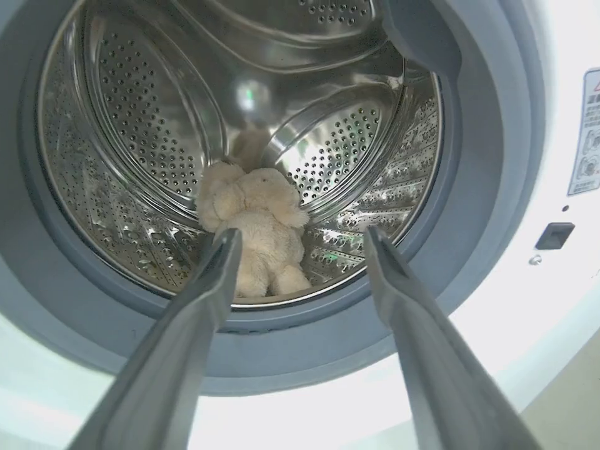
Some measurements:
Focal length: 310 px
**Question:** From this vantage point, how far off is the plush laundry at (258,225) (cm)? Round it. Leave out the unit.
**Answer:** 44

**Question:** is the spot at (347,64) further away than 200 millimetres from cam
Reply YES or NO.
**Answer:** YES

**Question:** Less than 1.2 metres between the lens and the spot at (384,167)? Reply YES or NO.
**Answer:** YES

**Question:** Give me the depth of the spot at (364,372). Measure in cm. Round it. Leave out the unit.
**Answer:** 28

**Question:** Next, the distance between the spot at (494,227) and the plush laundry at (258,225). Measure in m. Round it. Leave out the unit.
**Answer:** 0.31

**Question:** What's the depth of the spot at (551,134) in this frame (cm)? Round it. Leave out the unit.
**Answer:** 17

